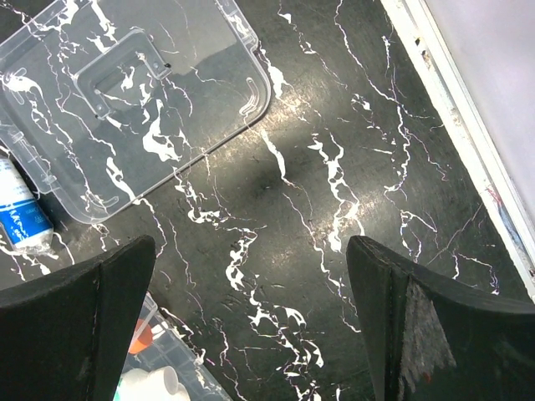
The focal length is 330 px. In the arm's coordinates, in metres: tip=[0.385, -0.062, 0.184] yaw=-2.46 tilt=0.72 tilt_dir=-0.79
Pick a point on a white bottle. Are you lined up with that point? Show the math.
White bottle: at (140, 384)
Where the gripper would land, going straight down: (269, 191)
Error right in the picture ~ -0.127 m
Error up in the picture ~ -0.190 m
Picture right, in the arm's axes = (cos(yaw), sin(yaw)) = (cos(-2.46), sin(-2.46)) = (-0.777, -0.630)
Picture up, in the arm's axes = (-sin(yaw), cos(yaw)) = (0.630, -0.777)
Move = error right * picture right + error up * picture up = -0.127 * (-0.777, -0.630) + (-0.190) * (0.630, -0.777) = (-0.021, 0.228) m
New position = tip + move = (0.385, -0.062) + (-0.021, 0.228) = (0.364, 0.166) m
Length of the move = sqrt((-0.021)**2 + 0.228**2) = 0.229 m
Lined up (within 0.02 m)? 0.229 >= 0.02, so no
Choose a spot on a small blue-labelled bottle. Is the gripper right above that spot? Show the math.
Small blue-labelled bottle: at (28, 229)
Where the gripper would land, going straight down: (269, 191)
Error right in the picture ~ -0.224 m
Error up in the picture ~ -0.033 m
Picture right, in the arm's axes = (cos(yaw), sin(yaw)) = (cos(-2.46), sin(-2.46)) = (-0.777, -0.630)
Picture up, in the arm's axes = (-sin(yaw), cos(yaw)) = (0.630, -0.777)
Move = error right * picture right + error up * picture up = -0.224 * (-0.777, -0.630) + (-0.033) * (0.630, -0.777) = (0.153, 0.167) m
New position = tip + move = (0.385, -0.062) + (0.153, 0.167) = (0.538, 0.105) m
Length of the move = sqrt(0.153**2 + 0.167**2) = 0.226 m
Lined up (within 0.02 m)? 0.226 >= 0.02, so no
